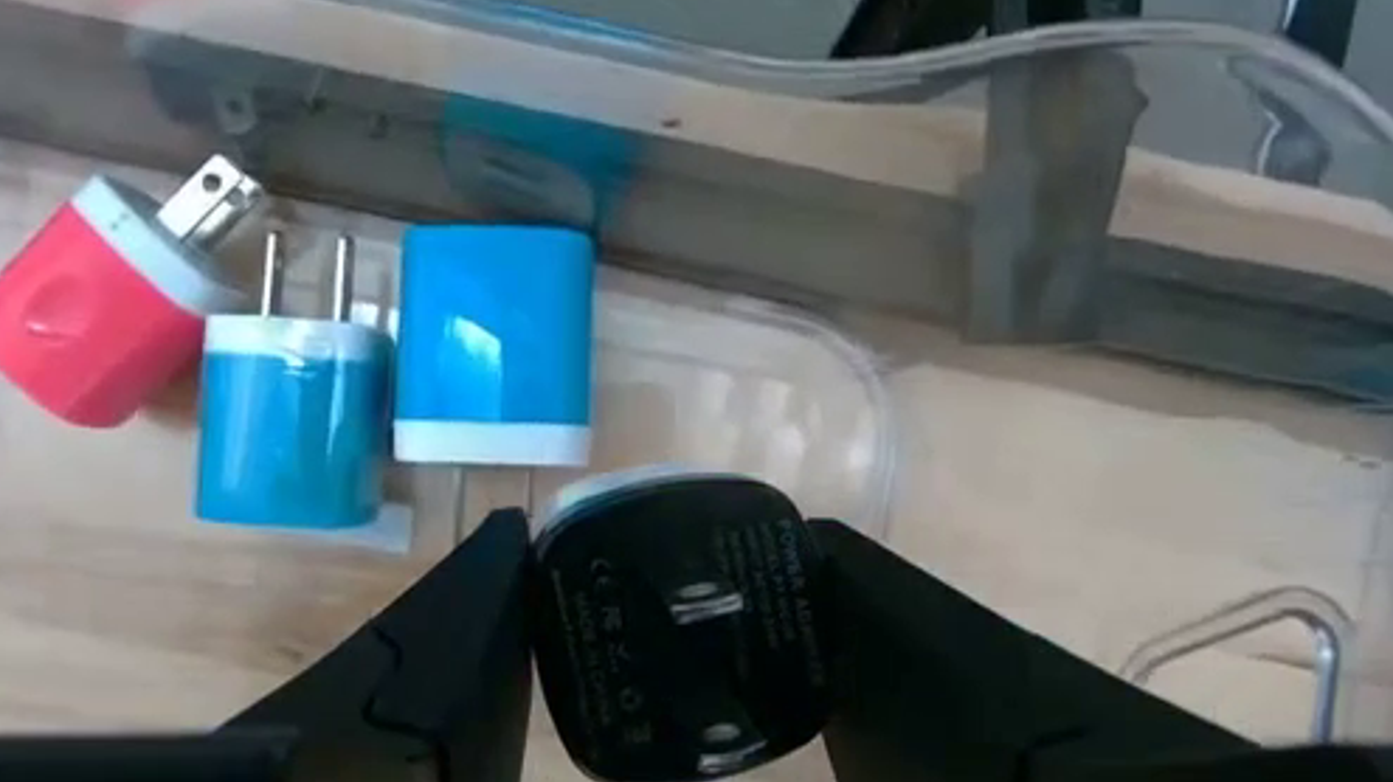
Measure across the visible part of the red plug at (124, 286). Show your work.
Actual span ≈ 5.2 cm
Edges: (23, 388), (238, 173)
Span in pixels = √((238 − 23)² + (388 − 173)²) = 304 px
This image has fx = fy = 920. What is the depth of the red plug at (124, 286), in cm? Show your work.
Depth = focal length × actual span / span in pixels = 920 × 5.2 / 304 = 15.7 cm
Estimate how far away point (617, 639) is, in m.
0.093
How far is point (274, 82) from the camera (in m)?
0.169
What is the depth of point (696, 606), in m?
0.094
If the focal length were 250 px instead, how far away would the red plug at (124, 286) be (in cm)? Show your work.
Depth = focal length × actual span / span in pixels = 250 × 5.2 / 304 = 4.3 cm
